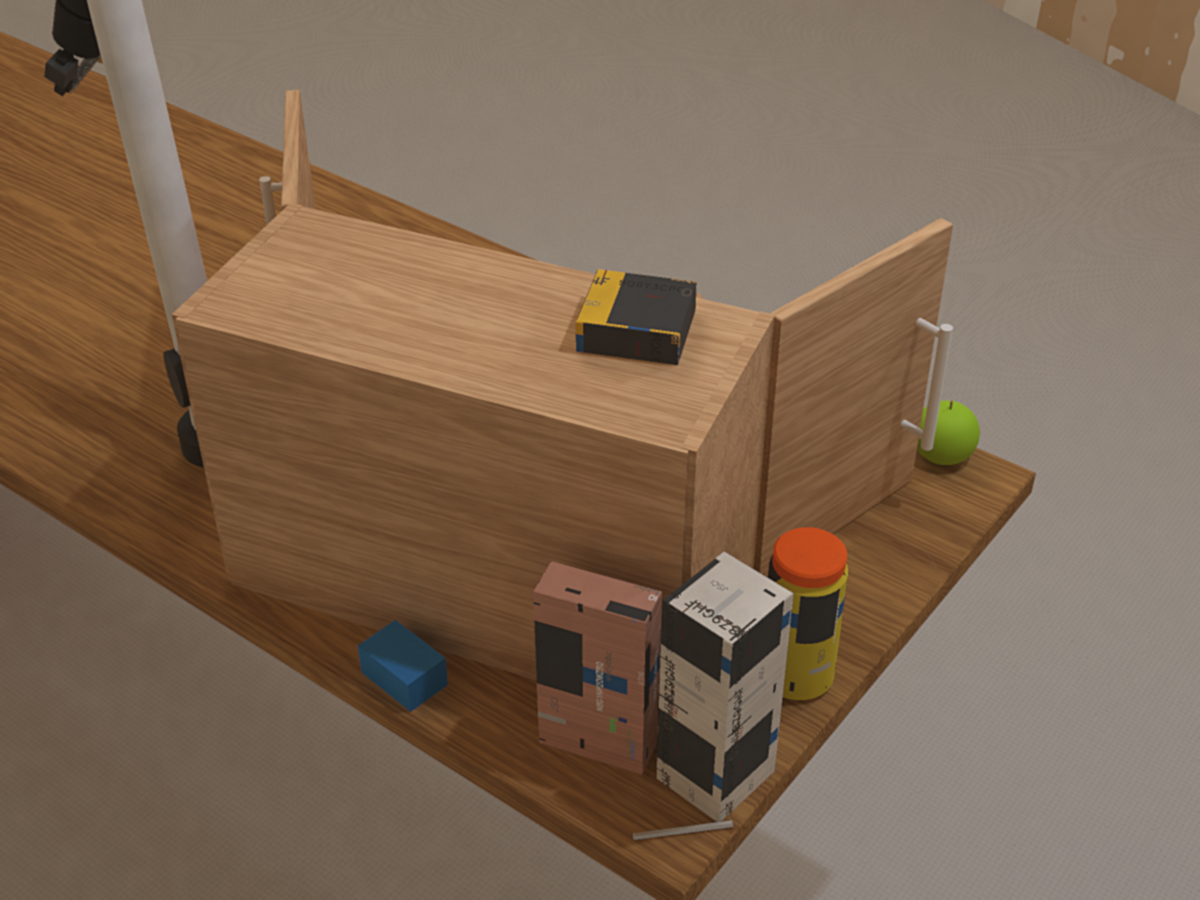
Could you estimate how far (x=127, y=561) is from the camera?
60.50 inches

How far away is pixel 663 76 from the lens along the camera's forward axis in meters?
4.03

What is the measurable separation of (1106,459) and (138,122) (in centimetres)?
200.6

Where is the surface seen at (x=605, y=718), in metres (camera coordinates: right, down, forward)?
(0.004, 0.214, 1.282)

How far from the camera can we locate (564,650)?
4.100 feet

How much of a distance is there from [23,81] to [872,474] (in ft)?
4.55

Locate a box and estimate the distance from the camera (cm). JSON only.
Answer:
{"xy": [721, 684], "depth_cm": 117.4}

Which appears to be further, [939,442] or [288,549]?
[939,442]

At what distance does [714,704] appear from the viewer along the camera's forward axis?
3.917ft

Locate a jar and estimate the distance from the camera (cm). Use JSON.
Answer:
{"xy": [813, 606], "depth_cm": 129.1}

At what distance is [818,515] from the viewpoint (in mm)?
1488

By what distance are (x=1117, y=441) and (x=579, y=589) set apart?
1.97 metres

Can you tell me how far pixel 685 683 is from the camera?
120.8cm

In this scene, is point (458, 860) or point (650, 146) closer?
point (458, 860)

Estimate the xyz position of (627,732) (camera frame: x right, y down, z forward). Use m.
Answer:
(0.022, 0.225, 1.283)

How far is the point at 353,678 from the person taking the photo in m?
1.39

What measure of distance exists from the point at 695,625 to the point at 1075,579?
166.6 cm

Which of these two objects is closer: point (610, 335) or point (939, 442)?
point (610, 335)

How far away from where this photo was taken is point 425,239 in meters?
1.38
